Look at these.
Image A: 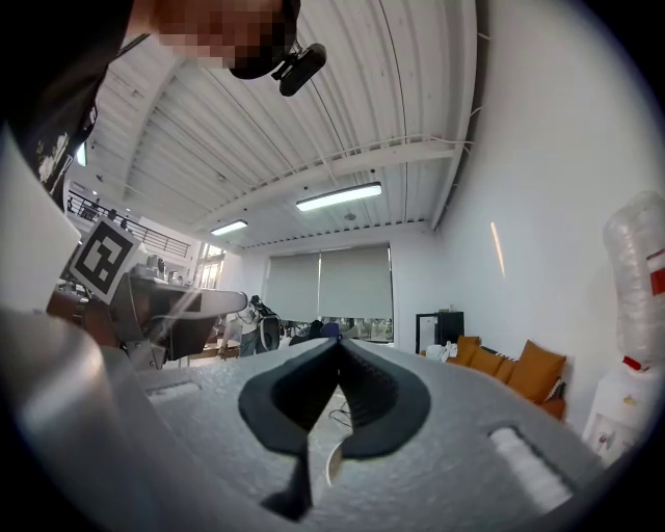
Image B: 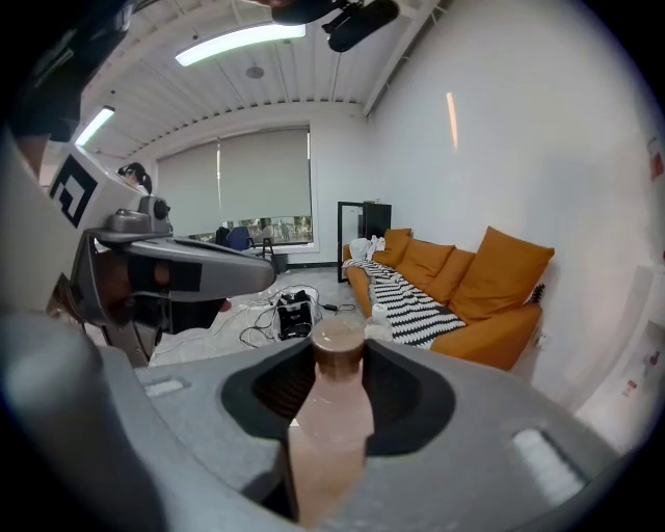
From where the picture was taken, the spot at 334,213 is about 9 feet away.
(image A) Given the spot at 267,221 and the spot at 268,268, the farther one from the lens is the spot at 268,268.
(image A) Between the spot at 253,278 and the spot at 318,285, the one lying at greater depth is the spot at 253,278.
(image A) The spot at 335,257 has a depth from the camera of 13 feet.
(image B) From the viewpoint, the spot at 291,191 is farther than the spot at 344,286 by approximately 2 feet.
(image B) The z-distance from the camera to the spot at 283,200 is 9 feet.
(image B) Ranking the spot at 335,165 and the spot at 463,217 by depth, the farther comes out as the spot at 335,165.
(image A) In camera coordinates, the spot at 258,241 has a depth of 14 feet.
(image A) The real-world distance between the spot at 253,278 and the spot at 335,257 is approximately 9 feet.
